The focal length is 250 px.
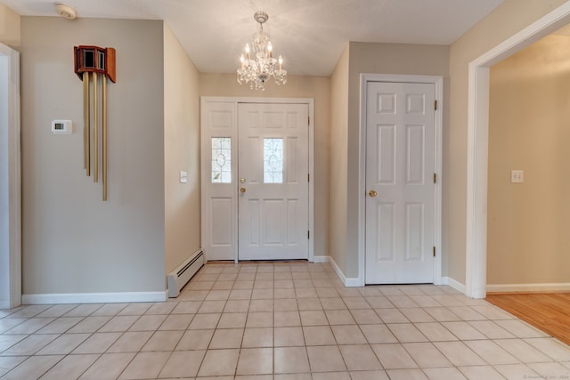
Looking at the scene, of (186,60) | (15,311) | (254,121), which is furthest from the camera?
(254,121)

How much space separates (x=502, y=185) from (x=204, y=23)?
309 centimetres

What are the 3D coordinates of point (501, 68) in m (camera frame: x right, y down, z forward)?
(2.01, -1.13, 2.35)

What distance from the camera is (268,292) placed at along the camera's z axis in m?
2.41

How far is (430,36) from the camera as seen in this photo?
2.42 meters

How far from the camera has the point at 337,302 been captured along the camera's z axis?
2.20m

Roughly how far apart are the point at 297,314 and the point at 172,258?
128 centimetres

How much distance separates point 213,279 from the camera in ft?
9.00

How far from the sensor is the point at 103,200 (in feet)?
7.16

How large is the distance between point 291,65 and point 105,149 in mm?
2146

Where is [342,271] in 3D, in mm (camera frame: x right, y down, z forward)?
(609, 869, 2684)

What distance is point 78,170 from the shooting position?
216 centimetres

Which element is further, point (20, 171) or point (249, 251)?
point (249, 251)

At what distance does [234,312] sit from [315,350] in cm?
76

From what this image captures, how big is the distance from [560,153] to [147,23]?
394 cm

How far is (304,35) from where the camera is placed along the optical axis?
2.38m

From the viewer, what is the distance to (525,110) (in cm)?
235

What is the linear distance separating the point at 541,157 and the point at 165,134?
346 centimetres

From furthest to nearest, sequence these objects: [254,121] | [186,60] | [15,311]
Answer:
1. [254,121]
2. [186,60]
3. [15,311]

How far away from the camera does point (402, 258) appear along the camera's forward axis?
258cm

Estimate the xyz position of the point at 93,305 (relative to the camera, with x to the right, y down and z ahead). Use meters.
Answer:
(-1.64, 0.99, 2.16)

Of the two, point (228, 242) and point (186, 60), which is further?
point (228, 242)

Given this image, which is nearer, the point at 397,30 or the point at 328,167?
the point at 397,30
